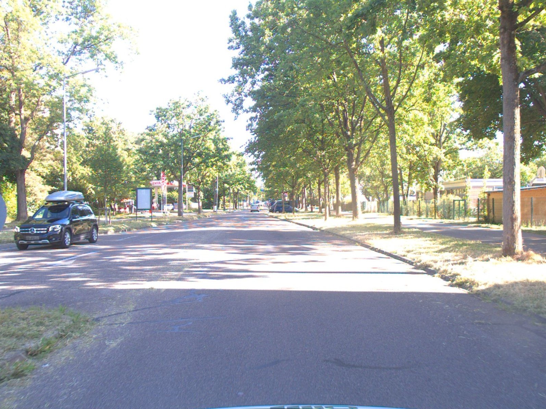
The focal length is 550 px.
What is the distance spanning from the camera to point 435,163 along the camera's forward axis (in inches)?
1956

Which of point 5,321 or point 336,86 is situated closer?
point 5,321

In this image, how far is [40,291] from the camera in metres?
9.63

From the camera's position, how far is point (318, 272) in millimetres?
12341

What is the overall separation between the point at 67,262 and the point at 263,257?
526 centimetres

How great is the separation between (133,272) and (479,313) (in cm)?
742

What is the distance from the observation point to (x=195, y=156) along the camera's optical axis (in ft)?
207

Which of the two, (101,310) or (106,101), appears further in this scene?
(106,101)

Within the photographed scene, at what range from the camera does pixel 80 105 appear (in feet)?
142

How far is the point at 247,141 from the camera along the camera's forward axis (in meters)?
41.0

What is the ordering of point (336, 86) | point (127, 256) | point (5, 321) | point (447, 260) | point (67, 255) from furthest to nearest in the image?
point (336, 86)
point (67, 255)
point (127, 256)
point (447, 260)
point (5, 321)

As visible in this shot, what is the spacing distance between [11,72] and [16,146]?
193 inches

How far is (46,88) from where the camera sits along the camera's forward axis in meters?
39.7

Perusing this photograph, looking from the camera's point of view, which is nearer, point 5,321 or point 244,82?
point 5,321

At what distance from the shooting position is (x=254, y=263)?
1411 cm

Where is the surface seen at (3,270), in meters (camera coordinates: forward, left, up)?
(13.64, 6.58, -1.53)

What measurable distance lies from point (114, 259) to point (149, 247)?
13.7 feet

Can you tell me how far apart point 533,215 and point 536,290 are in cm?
2520

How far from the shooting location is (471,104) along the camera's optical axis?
1198 inches

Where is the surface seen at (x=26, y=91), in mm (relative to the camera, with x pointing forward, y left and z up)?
(39769, 17655, 7687)

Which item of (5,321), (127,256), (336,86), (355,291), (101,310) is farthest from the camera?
(336,86)

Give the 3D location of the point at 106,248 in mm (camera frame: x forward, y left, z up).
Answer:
(19509, 5848, -1496)

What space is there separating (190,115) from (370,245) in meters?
49.8
